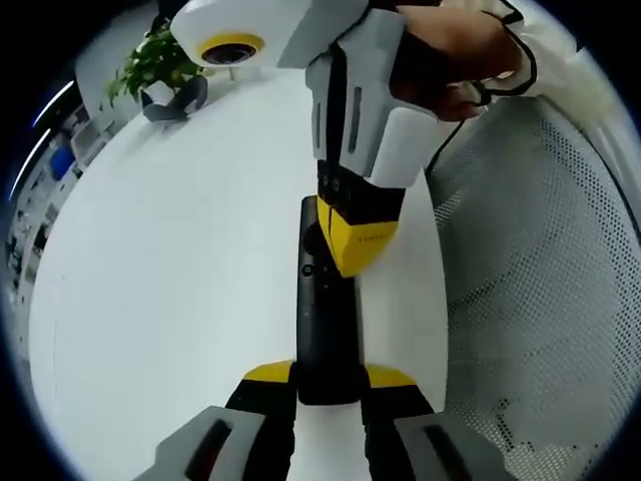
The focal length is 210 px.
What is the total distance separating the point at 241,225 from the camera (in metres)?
0.171

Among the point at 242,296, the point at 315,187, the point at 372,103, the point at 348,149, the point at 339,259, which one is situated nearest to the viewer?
the point at 372,103

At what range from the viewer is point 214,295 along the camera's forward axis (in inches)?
5.62

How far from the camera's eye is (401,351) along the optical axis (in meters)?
0.122

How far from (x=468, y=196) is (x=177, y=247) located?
273 mm

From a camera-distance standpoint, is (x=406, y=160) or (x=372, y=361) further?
(x=372, y=361)

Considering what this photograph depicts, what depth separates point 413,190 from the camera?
0.186m

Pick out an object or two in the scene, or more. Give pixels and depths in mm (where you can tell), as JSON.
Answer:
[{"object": "small round button", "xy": [307, 269], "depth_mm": 141}, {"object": "potted plant", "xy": [150, 65]}, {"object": "long black remote", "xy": [321, 321], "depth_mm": 122}, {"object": "white table", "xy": [150, 281], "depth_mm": 145}, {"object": "grey mesh chair", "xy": [541, 281]}]

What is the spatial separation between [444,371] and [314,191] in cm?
18.0

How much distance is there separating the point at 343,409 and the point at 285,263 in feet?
0.362

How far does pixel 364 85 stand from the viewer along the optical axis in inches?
2.14

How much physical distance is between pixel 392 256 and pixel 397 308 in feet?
0.131

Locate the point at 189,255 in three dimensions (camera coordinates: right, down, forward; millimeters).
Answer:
(-125, -1, 158)

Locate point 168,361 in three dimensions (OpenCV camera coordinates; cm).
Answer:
(-12.8, 8.3, 11.5)

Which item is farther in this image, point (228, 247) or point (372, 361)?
point (228, 247)

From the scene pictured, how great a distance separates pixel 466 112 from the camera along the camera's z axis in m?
0.080

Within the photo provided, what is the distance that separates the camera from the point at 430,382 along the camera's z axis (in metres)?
0.110

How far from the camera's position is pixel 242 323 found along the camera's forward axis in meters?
0.134
